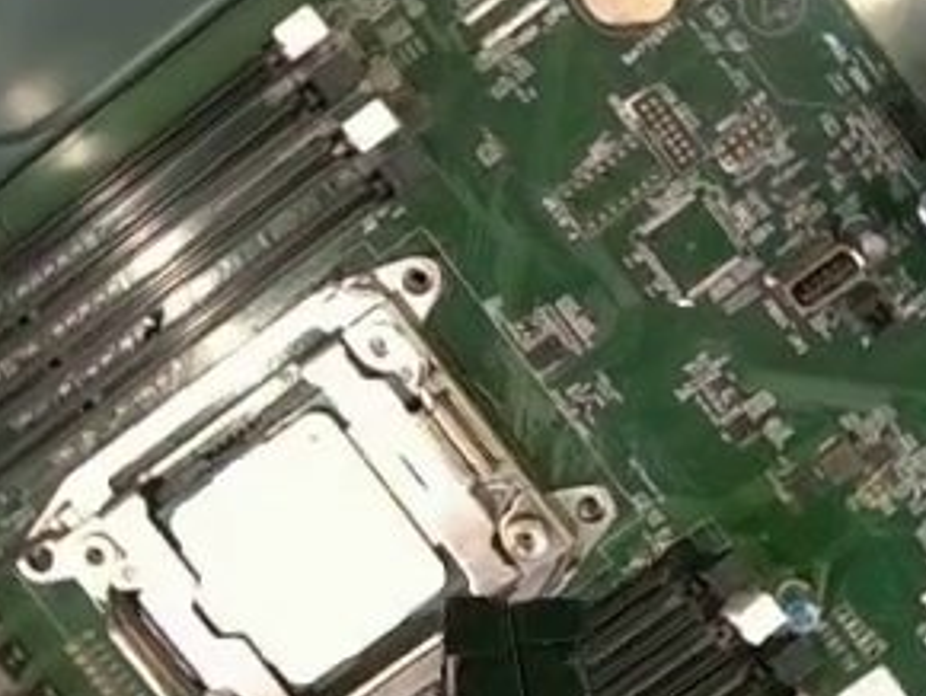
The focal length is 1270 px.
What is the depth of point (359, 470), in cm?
23.9
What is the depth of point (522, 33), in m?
0.24
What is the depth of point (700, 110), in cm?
24.0
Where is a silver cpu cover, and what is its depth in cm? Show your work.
Position in the image: (282, 528)
Edge pixels: (134, 662), (481, 406)
Size in pixels = √((481 − 134)² + (662 − 406)²) = 431 px
Actual size ≈ 8.5 cm
Distance from the camera = focal length × actual size ÷ size in pixels = 1270 × 8.5 ÷ 431 = 25.0 cm
